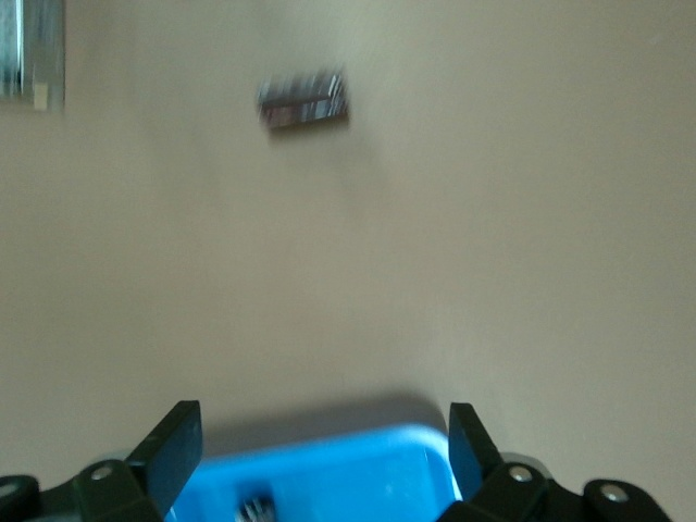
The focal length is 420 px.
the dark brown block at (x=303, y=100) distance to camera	28 cm
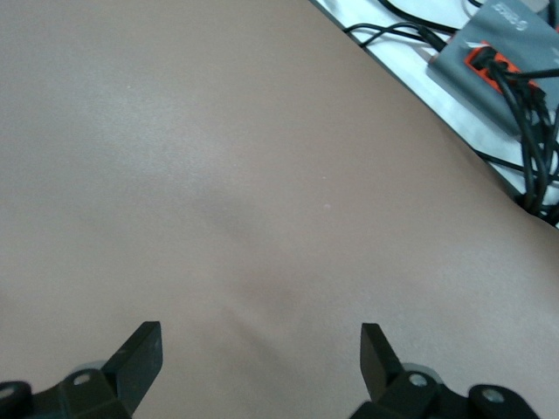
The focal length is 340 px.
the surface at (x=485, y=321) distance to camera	27 cm
